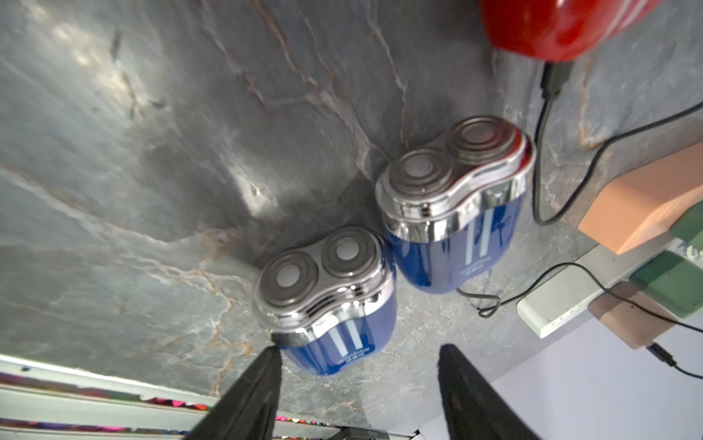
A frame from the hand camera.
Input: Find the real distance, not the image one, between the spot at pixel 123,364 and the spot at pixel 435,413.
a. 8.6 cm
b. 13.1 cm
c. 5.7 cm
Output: b. 13.1 cm
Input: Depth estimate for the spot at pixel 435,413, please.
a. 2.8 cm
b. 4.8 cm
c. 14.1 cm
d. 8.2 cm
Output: d. 8.2 cm
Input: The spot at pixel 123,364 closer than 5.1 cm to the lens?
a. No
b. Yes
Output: a. No
